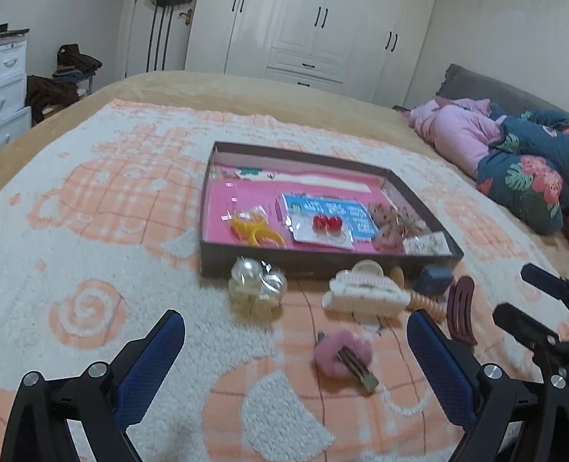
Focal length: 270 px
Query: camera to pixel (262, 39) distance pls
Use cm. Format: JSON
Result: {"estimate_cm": 214.9}
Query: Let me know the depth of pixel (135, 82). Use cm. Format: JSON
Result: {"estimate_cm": 93.1}
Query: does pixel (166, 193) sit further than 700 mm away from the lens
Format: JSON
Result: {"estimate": false}
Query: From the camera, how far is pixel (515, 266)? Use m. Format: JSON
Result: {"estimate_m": 0.360}
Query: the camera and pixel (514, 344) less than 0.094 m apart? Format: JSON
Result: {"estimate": false}
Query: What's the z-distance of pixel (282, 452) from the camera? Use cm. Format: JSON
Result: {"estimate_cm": 12.2}
